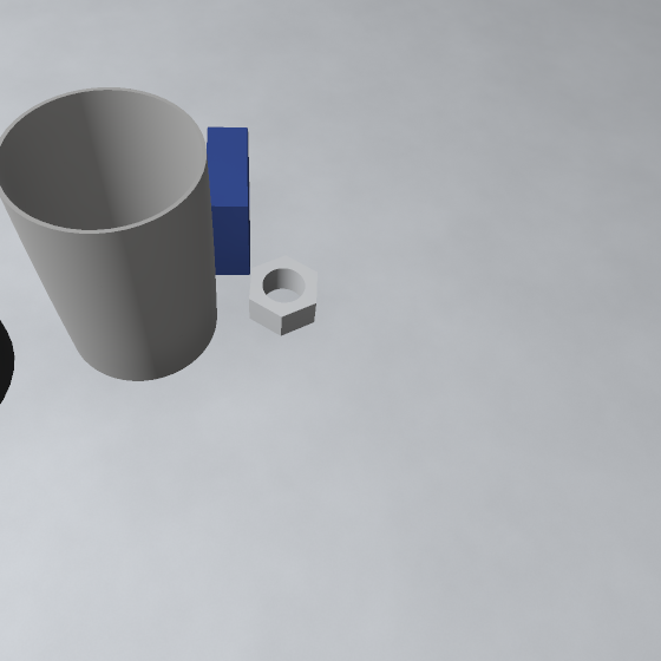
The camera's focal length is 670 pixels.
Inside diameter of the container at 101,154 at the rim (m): 0.085 meters
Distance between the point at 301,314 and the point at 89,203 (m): 0.130 meters
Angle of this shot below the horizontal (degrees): 57°
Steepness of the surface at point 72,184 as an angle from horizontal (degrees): 89°
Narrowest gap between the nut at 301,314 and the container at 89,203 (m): 0.018 meters
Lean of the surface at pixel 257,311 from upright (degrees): 1°
